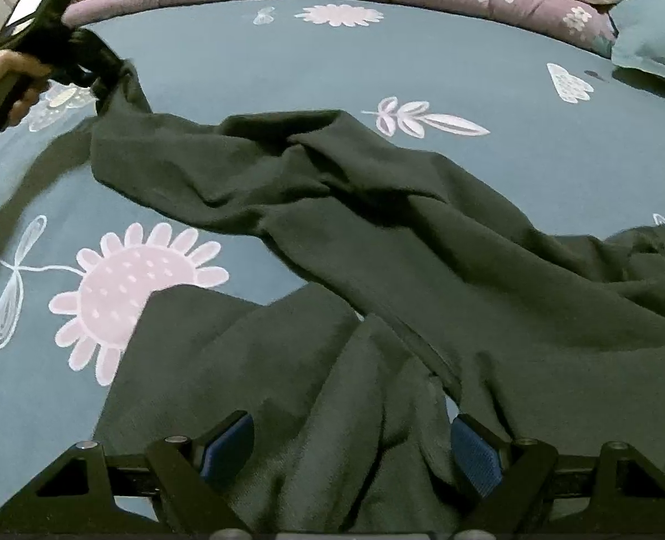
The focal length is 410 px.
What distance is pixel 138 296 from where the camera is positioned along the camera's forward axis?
26.7 centimetres

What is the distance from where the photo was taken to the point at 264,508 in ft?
0.546

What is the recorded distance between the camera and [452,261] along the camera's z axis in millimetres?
256

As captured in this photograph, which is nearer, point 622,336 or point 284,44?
point 622,336

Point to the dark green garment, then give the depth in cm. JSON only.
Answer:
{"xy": [423, 253], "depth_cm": 27.2}

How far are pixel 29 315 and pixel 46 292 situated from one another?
0.077 feet

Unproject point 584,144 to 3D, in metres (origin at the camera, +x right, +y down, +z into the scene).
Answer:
(0.265, -0.144, 0.374)

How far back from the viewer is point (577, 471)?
2.80 inches

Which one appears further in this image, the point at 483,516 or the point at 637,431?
the point at 637,431

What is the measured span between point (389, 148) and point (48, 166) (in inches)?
14.83

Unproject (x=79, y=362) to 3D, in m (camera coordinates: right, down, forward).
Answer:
(-0.170, 0.056, 0.236)

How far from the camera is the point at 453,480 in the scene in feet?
0.557

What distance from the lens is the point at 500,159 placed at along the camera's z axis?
349mm

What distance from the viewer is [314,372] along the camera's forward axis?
0.213 metres

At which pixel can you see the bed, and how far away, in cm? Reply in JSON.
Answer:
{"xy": [479, 69], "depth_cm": 47.6}

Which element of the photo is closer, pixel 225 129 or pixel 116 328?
pixel 116 328

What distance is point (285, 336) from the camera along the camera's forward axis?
0.220 metres

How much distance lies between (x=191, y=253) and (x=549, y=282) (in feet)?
0.788

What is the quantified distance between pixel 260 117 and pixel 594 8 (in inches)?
27.94
